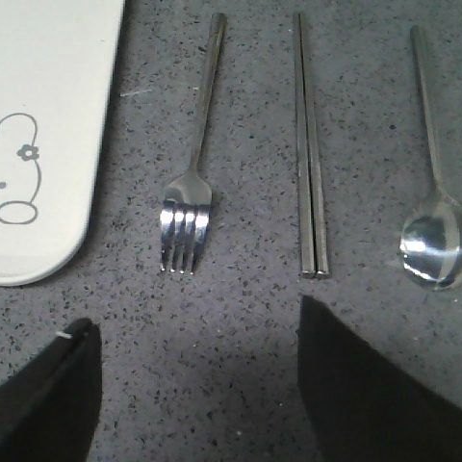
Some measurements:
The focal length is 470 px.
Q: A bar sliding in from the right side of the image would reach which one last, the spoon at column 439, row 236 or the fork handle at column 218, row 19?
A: the fork handle
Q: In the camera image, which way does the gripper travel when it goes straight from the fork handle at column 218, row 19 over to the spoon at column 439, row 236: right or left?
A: right
